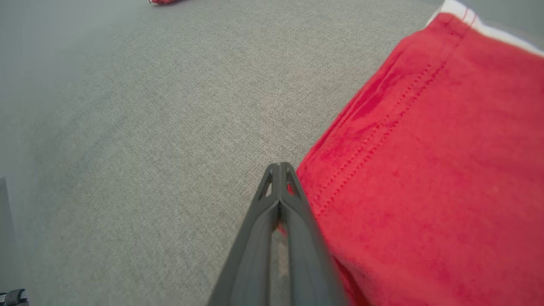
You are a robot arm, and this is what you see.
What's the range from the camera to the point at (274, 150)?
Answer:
124mm.
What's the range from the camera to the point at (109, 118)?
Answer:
175mm.
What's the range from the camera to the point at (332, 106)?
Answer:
136mm.
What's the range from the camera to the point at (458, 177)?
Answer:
100mm.
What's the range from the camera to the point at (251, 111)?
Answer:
145mm.
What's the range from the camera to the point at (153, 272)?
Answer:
105mm.
